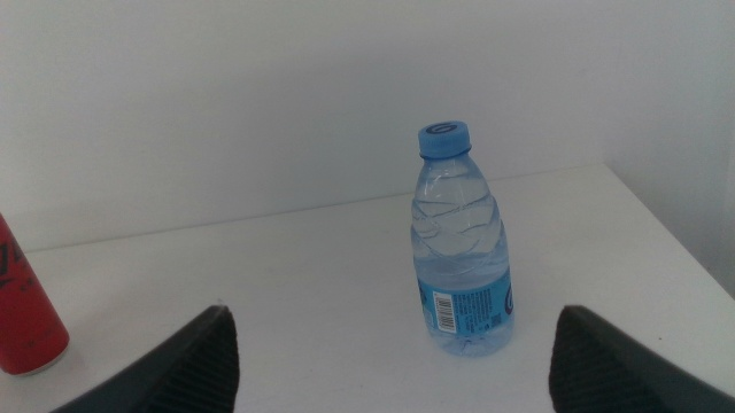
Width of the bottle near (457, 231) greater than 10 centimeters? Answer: No.
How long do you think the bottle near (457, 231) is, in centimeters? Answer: 16.3 centimeters.
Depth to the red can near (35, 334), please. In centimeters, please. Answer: 44.8 centimeters.
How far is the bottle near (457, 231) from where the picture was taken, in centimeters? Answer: 32.9 centimeters.
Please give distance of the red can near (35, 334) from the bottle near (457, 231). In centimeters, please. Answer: 37.5 centimeters.
